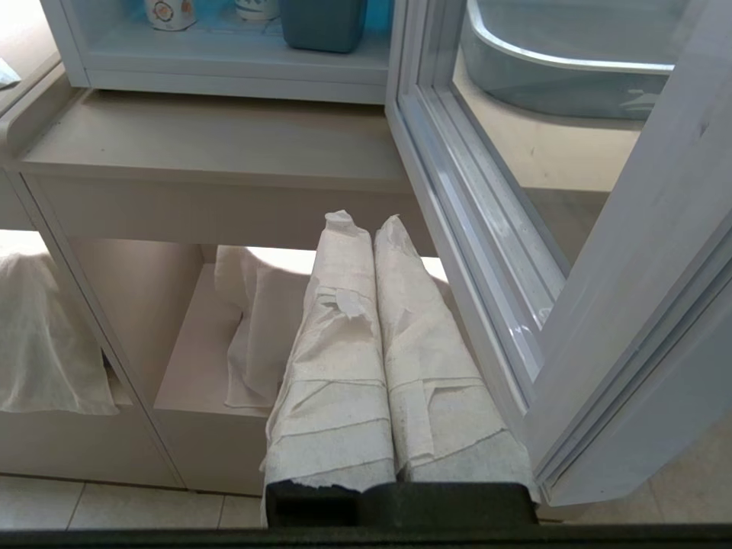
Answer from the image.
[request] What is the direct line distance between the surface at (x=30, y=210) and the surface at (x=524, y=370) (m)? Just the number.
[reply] 0.523
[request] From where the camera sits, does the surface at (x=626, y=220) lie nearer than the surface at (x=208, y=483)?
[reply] yep
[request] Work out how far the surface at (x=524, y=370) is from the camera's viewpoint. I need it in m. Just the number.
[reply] 0.252
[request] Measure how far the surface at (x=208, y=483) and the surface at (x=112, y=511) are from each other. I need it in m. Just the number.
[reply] 0.238
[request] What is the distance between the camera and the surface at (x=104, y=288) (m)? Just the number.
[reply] 0.632
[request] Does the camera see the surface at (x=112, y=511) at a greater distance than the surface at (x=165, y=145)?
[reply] yep
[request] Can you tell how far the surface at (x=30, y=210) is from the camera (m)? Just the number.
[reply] 0.507
